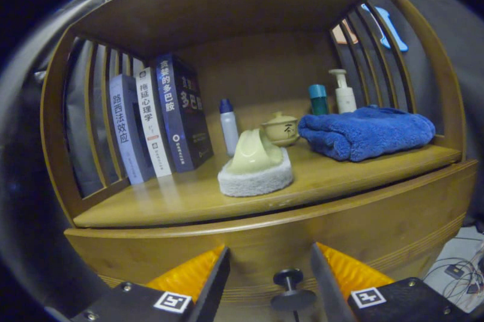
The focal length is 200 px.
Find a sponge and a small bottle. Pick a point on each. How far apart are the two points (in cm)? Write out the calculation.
Sponge: at (263, 182), depth ≈ 17.3 cm
Small bottle: at (226, 108), depth ≈ 38.4 cm
Offset in the image plane ≈ 18.7 cm
Depth offset = 38.4 - 17.3 = 21.1 cm
Distance = sqrt(offset in the image plane^2 + depth offset^2) = sqrt(18.7^2 + 21.1^2) = 28.2 cm
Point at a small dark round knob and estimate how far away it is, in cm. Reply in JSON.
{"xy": [295, 299], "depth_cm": 11.3}
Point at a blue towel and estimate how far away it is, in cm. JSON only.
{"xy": [367, 132], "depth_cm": 20.0}
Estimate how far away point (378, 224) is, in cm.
14.6
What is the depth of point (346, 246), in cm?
14.8
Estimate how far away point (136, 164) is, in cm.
31.3
